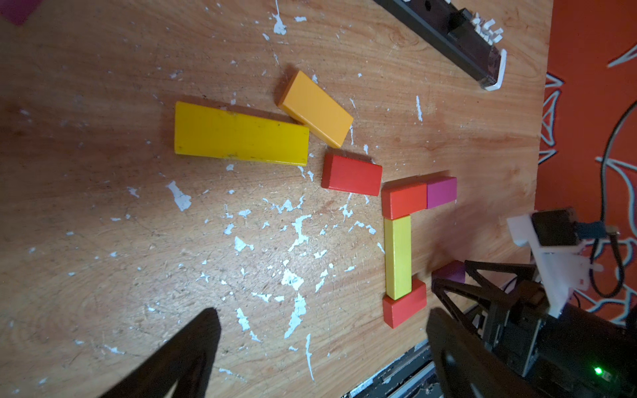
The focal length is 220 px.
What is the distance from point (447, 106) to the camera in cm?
28.6

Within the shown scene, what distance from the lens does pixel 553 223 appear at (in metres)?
0.222

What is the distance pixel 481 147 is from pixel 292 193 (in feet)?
1.023

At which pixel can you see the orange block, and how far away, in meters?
[315, 108], 0.178 meters

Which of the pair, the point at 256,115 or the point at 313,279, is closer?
the point at 256,115

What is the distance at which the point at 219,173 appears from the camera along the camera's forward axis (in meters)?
0.162

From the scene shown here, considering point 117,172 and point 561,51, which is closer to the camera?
point 117,172

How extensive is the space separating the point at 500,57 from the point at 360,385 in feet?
1.441

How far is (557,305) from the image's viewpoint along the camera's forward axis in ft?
0.709

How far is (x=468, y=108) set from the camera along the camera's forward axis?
310mm

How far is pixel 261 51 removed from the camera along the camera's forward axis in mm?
167

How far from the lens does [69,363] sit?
132 millimetres

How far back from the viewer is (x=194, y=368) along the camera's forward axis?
0.083 m

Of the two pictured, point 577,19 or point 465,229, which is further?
point 577,19

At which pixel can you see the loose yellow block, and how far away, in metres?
(241, 134), 0.153 metres

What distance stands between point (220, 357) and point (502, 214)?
464 mm

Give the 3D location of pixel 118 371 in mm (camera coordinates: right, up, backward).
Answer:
(-132, -109, -144)

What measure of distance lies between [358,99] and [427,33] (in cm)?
11.4

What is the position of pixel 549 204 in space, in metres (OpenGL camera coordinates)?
(0.521, -0.026, -0.509)
